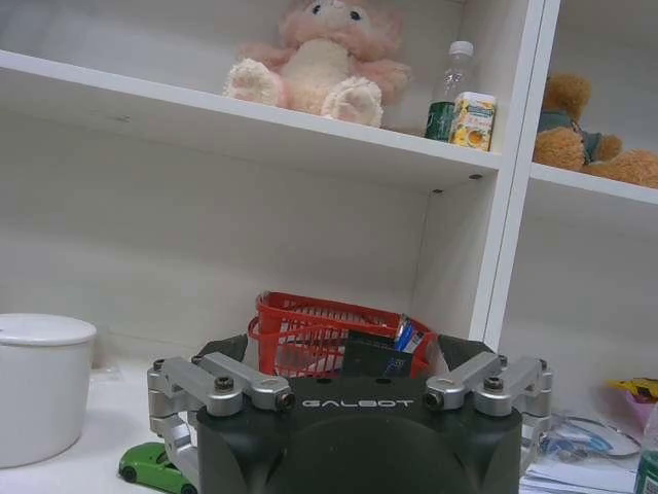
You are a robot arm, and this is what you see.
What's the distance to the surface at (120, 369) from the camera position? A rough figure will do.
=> 519 millimeters.
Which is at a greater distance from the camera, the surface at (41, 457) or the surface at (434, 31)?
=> The surface at (434, 31).
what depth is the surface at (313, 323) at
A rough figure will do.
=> 511 millimeters.
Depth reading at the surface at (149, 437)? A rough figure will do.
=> 371 millimeters.
